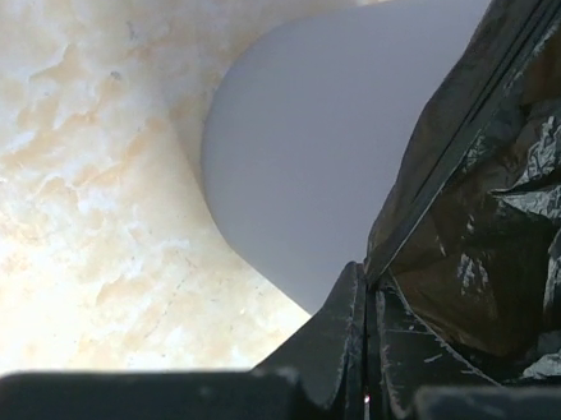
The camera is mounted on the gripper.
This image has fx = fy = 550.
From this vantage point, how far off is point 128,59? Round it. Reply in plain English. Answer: I'd estimate 32 centimeters.
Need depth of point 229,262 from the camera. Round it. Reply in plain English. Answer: Roughly 38 centimeters from the viewpoint.
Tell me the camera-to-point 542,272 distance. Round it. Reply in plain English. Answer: Looks like 14 centimeters.
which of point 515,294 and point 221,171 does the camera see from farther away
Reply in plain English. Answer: I'd go with point 221,171.
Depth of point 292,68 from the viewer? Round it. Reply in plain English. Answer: 30 centimeters, roughly.
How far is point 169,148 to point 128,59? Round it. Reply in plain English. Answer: Approximately 6 centimeters.
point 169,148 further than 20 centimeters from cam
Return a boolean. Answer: true
